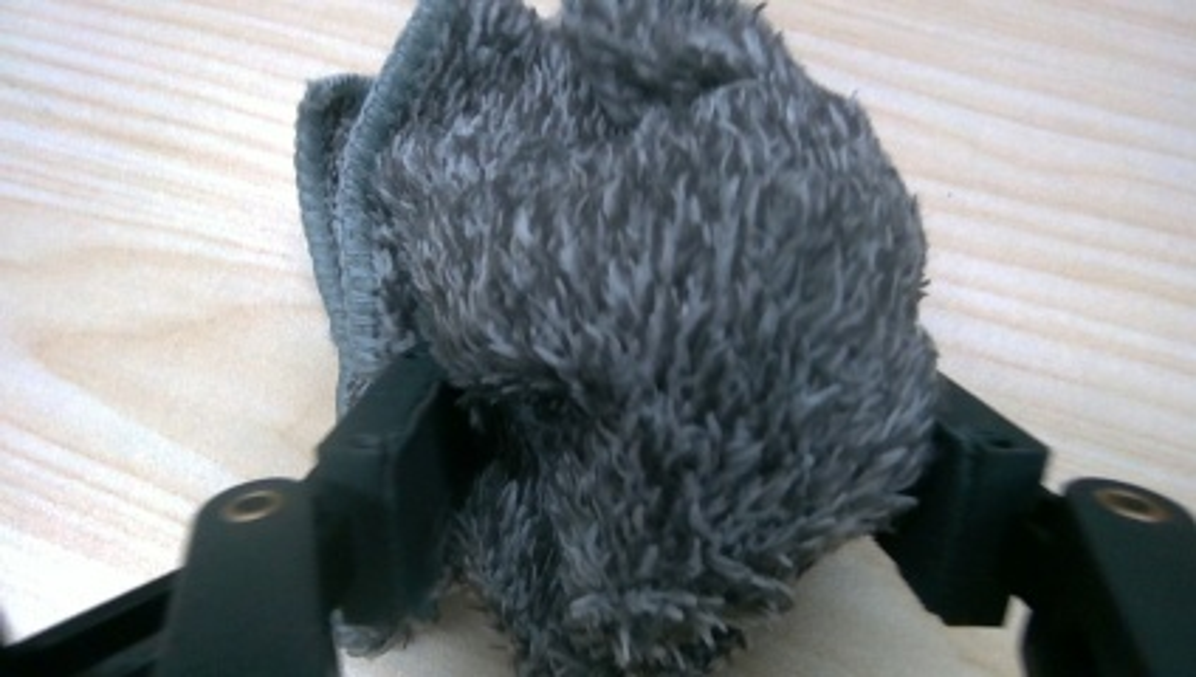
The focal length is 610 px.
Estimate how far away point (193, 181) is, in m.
0.144
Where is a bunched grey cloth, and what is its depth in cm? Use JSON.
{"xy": [650, 308], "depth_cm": 6.6}
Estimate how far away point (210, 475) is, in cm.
11.9
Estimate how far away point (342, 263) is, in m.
0.097
